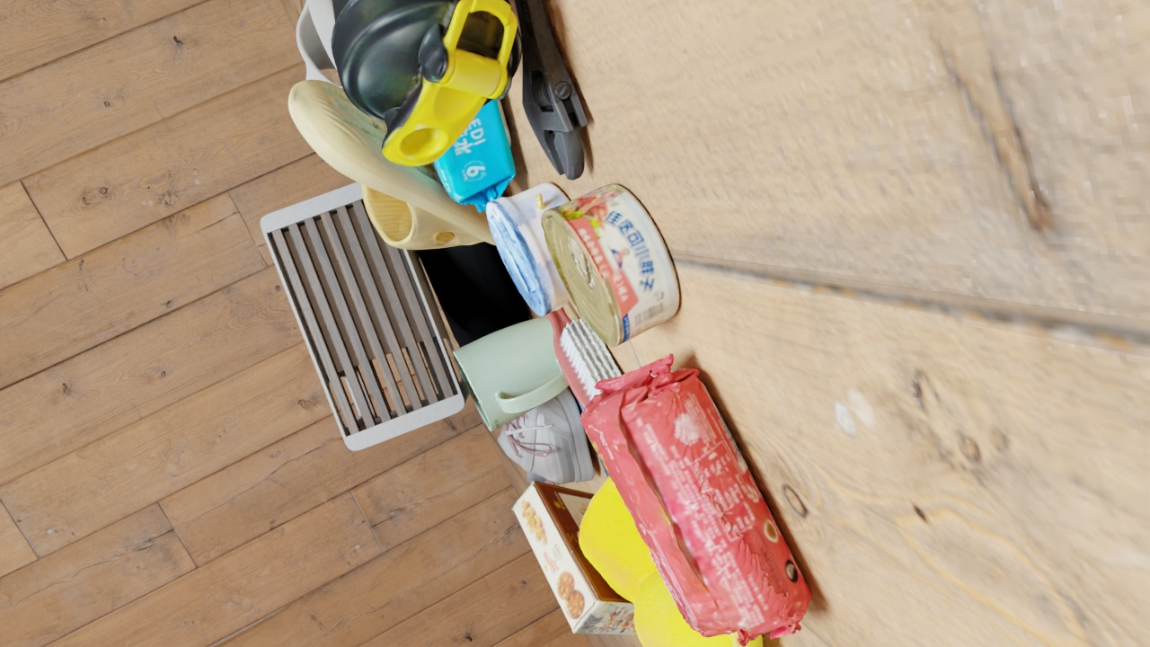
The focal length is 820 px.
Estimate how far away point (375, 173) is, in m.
0.637
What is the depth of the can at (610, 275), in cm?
46.5
